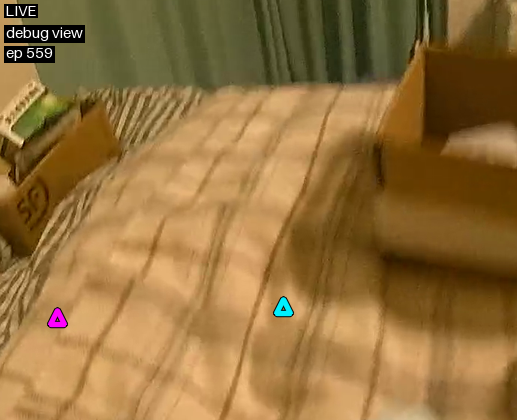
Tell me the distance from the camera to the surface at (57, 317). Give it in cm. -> 28.3cm
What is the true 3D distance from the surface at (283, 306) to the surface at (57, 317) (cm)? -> 15.5cm
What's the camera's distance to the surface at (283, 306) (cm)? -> 30.7cm
